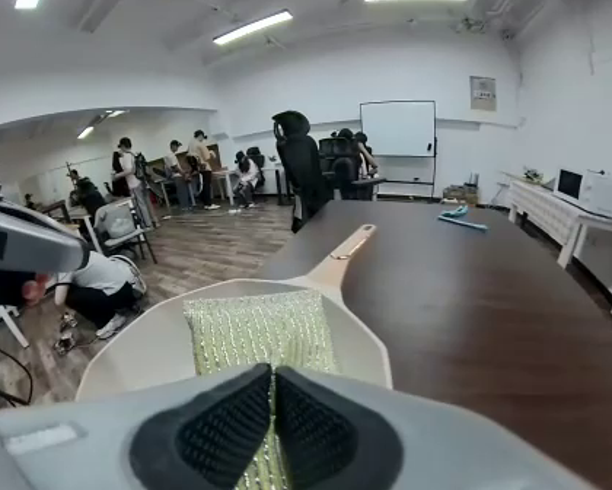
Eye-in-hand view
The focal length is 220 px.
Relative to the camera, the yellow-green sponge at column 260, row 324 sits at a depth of 0.12m.
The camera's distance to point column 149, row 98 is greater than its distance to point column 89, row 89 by 0.94m.
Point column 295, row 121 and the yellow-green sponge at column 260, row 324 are 1.34m apart.
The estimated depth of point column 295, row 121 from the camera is 1.21m.
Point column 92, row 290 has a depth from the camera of 1.10m.
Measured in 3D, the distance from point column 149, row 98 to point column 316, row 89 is 3.05m.
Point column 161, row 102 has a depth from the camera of 3.05m.
